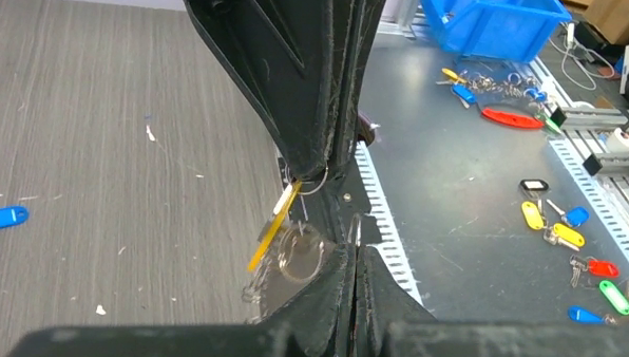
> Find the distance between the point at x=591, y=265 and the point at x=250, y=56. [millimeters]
582mm.
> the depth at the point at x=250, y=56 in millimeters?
173mm.
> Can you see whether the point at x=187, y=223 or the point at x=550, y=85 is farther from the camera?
The point at x=550, y=85.
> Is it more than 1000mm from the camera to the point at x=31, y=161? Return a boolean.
False
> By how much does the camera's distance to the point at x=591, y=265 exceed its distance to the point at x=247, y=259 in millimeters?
77mm.
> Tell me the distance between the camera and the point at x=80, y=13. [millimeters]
718mm.
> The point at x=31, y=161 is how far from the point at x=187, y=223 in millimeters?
184mm.
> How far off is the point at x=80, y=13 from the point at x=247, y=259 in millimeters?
484mm.
